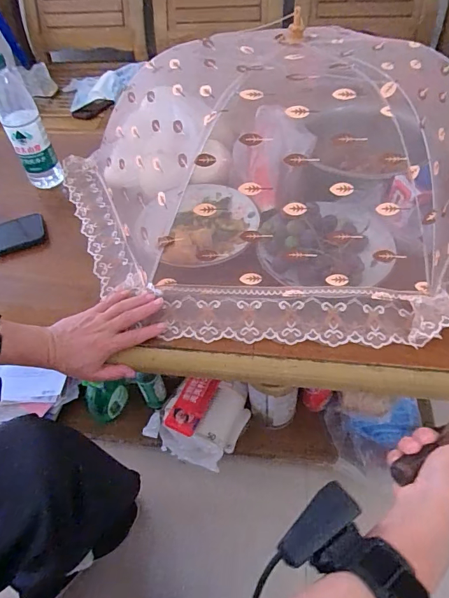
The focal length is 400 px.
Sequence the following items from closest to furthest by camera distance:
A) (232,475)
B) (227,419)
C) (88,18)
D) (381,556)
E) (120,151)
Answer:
(381,556) < (120,151) < (227,419) < (232,475) < (88,18)

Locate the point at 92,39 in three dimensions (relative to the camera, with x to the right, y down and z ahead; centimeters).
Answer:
(-54.1, -106.2, 162.0)

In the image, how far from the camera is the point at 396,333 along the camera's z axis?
0.51 m

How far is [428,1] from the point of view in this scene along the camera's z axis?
145.2 centimetres

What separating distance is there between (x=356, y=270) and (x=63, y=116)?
1285 mm

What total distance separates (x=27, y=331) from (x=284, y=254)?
361 millimetres

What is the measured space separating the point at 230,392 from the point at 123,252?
389mm

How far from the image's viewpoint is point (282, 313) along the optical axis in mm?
515

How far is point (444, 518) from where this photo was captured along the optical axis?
305mm

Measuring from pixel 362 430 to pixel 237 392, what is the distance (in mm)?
263

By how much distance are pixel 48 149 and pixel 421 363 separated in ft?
2.31

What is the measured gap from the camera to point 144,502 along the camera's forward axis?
89.8cm

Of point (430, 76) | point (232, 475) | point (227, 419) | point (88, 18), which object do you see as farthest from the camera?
point (88, 18)

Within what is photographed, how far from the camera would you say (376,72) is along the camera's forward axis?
51.0 cm

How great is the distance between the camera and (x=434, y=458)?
35.1 cm

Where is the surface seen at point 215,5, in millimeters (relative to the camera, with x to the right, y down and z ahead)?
(-34, -1123, 1513)

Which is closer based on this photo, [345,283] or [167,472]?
[345,283]

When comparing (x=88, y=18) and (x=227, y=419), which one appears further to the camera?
(x=88, y=18)

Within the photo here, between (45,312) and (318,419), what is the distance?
582 millimetres

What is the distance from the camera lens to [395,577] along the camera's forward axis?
0.27 metres

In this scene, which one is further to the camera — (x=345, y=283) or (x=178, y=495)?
(x=178, y=495)

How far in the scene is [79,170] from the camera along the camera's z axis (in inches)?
30.51

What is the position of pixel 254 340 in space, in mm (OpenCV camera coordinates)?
(39, 55, 516)
